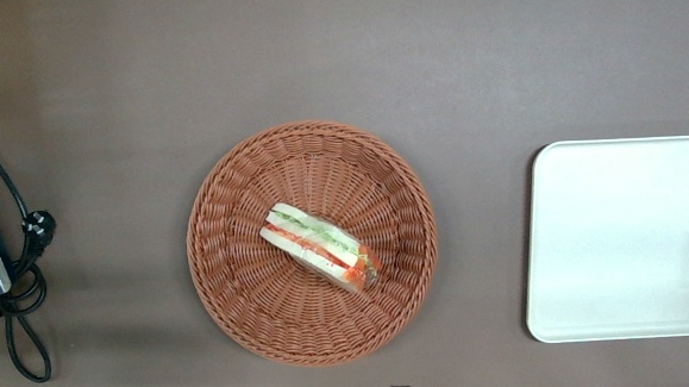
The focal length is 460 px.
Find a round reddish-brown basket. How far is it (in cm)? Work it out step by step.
Position in the image: (239, 309)
Edges: (187, 243), (437, 243)
Span in the image = 437 - 187 = 250 px
Physical span ≈ 29.3 cm
Distance = focal length * physical span / span in the image = 460 * 29.3 / 250 = 53.9 cm
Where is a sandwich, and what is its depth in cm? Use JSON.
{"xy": [323, 249], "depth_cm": 48.7}
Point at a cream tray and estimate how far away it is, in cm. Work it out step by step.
Position in the image: (606, 249)
Edges: (607, 139), (607, 339)
Span in the image = 339 - 139 = 200 px
Physical span ≈ 26.5 cm
Distance = focal length * physical span / span in the image = 460 * 26.5 / 200 = 61.0 cm
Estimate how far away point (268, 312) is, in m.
0.596
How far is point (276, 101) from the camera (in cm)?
56.4
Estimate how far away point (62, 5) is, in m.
0.542
